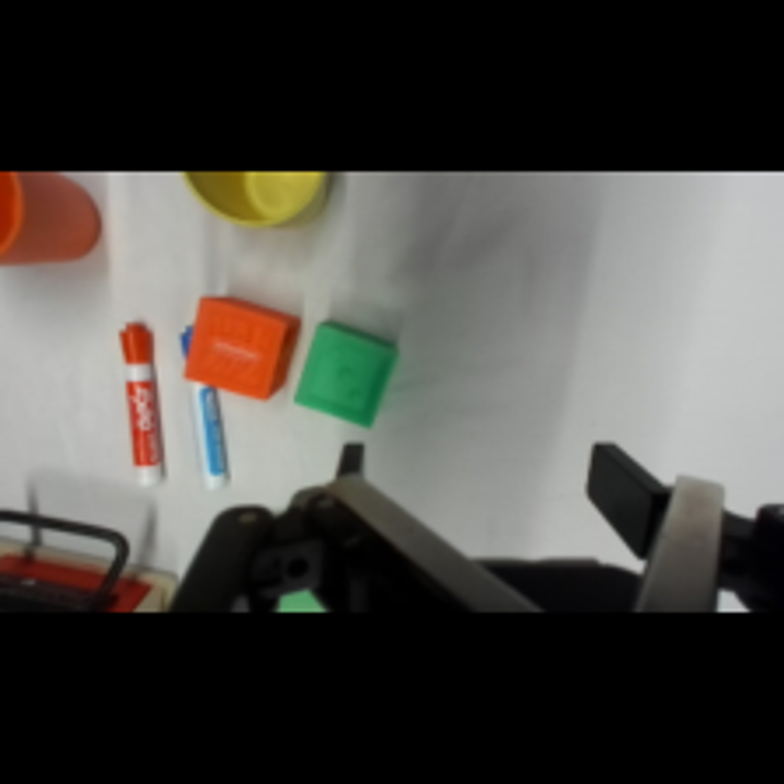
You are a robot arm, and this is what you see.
If the fingers spread to 20 millimeters, is the green block at 348,372 too wide for them?
[A] Yes [B] No
-> A
Relative to the green block at 348,372, is the yellow cup up or down in the image?
[A] down [B] up
-> B
Would the yellow cup have to shift to the right or to the left to be centred horizontally in the shot?
[A] right [B] left
-> A
